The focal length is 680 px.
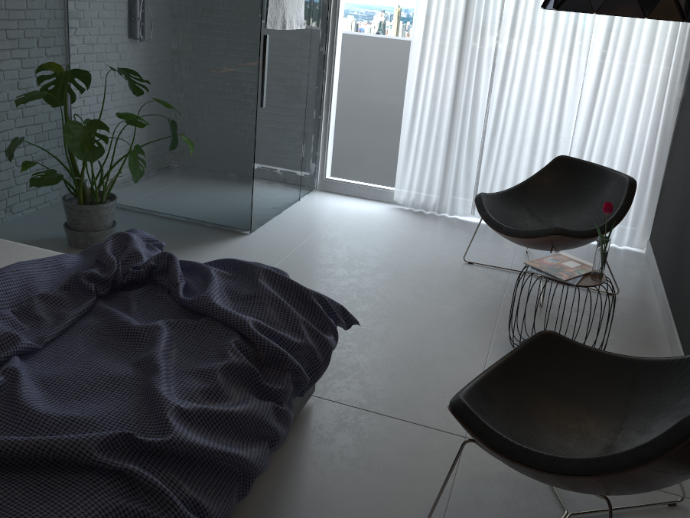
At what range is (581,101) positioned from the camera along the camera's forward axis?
4.54 m

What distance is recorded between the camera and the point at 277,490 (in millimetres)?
2282

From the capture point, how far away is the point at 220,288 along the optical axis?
221 centimetres

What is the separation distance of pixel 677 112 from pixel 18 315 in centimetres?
407

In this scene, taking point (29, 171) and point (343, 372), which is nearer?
point (343, 372)

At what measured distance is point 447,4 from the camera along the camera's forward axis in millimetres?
4564

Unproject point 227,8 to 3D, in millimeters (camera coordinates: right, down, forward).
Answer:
(-706, -1499, 3943)

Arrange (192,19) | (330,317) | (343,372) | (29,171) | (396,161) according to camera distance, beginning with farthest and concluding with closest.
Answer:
(396,161)
(29,171)
(192,19)
(343,372)
(330,317)

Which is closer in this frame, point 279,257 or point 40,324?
point 40,324

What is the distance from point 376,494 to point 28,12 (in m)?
3.50

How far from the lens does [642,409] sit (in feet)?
7.28

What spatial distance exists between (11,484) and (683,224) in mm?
3416

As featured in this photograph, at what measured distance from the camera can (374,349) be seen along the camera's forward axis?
10.4 feet

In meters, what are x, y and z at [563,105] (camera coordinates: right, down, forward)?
(1.50, -1.05, 4.56)

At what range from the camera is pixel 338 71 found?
5.14m

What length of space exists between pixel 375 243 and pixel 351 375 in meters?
1.62

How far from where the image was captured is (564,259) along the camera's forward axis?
3200 millimetres

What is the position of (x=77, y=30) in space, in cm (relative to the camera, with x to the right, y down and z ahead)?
(-175, -149, 432)

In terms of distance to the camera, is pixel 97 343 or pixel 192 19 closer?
pixel 97 343

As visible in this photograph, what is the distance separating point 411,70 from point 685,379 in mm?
3245

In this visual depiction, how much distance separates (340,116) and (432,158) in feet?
2.68

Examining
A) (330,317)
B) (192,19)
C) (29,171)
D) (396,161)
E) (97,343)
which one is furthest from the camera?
(396,161)

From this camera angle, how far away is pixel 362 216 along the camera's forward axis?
4938mm
